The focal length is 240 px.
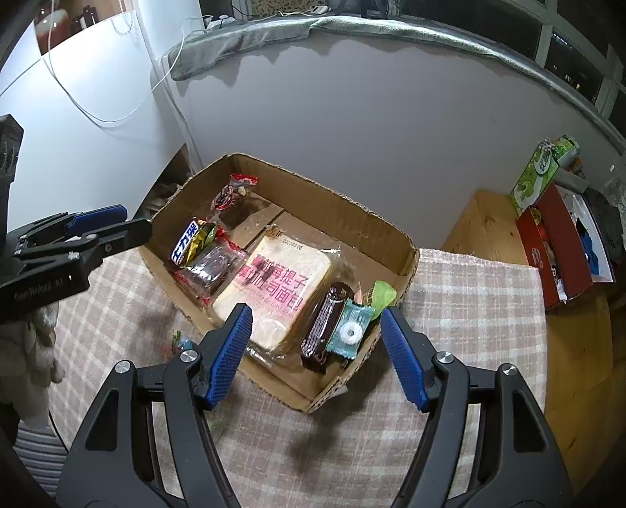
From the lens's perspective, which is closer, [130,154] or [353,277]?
[353,277]

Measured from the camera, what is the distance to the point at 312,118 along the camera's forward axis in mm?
569

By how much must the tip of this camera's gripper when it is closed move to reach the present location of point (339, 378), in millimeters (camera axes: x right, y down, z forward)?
(16, 56, 22)

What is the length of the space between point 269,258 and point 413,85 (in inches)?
20.29

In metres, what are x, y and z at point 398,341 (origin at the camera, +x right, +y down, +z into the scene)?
(0.035, 0.040, 0.092)

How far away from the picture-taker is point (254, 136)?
0.64m

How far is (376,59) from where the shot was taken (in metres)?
0.40

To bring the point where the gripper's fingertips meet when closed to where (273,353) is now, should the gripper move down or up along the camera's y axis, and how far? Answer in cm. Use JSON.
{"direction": "down", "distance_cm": 4.8}

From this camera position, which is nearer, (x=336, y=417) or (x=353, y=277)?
(x=336, y=417)

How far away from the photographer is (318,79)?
0.47m

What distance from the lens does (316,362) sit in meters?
0.18

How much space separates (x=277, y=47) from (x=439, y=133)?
17.90 inches

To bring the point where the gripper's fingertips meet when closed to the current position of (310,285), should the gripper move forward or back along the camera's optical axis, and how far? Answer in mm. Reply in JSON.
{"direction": "forward", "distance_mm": 74}

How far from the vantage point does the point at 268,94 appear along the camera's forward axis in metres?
0.52

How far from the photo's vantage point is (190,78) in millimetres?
476

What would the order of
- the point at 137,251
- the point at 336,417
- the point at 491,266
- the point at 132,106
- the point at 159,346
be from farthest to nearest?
the point at 132,106 → the point at 137,251 → the point at 491,266 → the point at 159,346 → the point at 336,417

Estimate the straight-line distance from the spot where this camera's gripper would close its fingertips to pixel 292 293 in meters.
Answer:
0.07

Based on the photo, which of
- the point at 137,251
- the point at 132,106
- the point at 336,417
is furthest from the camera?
the point at 132,106

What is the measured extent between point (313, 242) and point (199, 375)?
0.21m

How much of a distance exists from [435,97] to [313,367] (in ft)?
1.97

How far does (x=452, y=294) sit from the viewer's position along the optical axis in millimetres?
230

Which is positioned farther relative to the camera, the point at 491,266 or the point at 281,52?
the point at 281,52

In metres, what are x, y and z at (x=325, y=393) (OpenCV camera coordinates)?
(0.008, 0.099, 0.141)

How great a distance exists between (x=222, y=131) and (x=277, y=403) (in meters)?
0.71

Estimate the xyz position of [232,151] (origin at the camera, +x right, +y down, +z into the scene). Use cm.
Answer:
(-26.1, -30.6, 69.9)

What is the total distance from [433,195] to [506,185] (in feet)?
0.89

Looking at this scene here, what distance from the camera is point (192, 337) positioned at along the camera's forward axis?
0.23m
